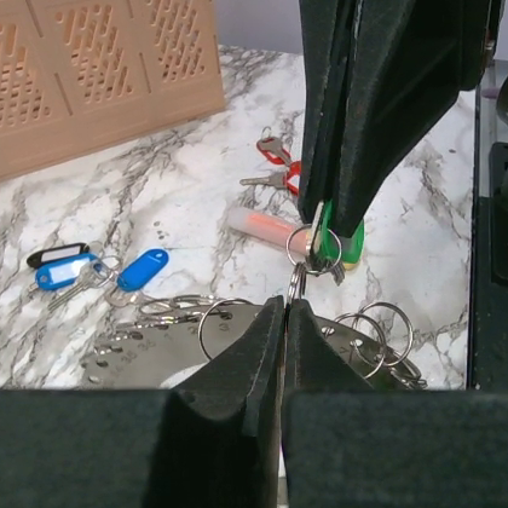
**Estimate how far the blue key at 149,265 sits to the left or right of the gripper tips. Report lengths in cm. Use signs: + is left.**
12.3

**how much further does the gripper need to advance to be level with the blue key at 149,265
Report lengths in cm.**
15.5

